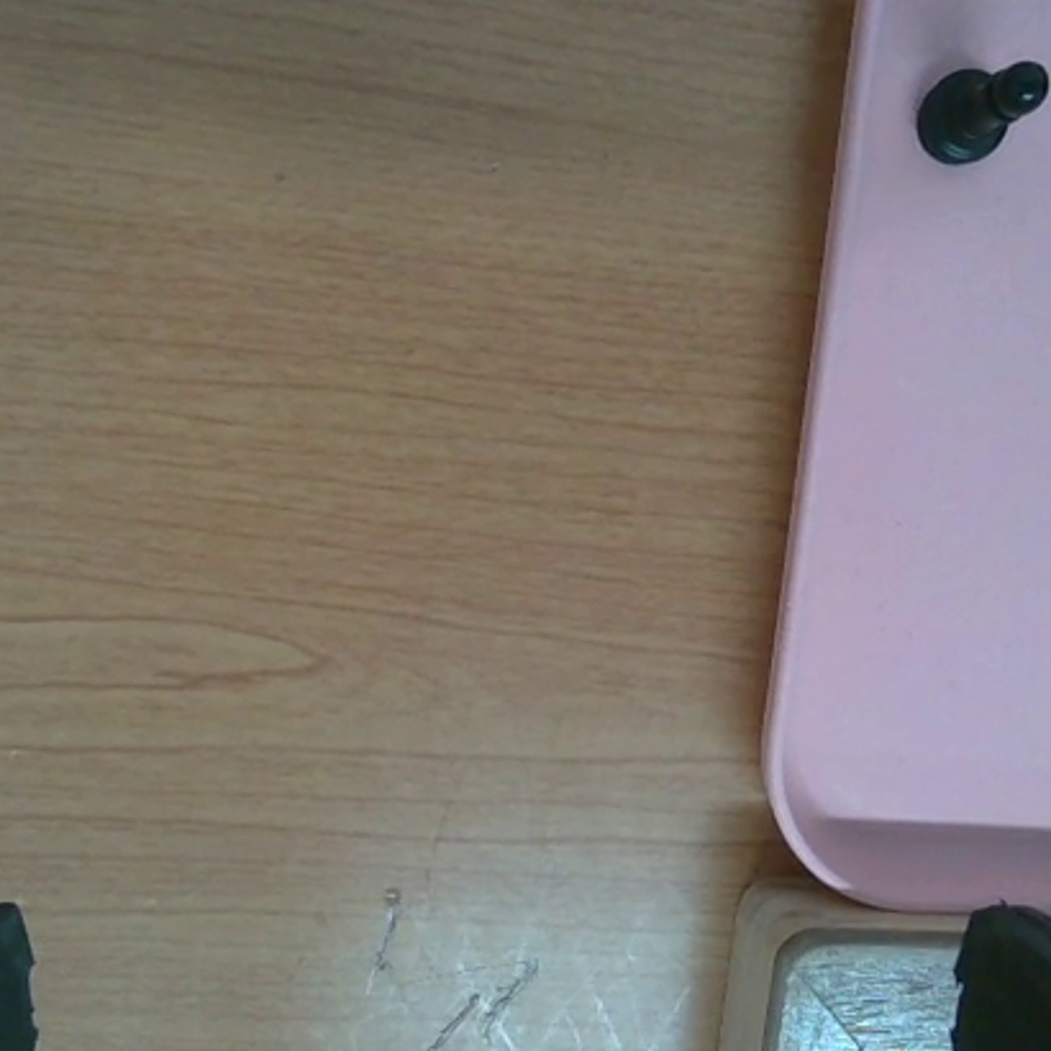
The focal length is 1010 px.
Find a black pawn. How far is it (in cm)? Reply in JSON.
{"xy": [967, 114], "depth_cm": 17.4}
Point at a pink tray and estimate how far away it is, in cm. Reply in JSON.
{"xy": [1047, 672], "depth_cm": 20.4}
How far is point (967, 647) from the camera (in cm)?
20.1
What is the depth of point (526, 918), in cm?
20.7
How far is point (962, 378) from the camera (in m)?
0.191
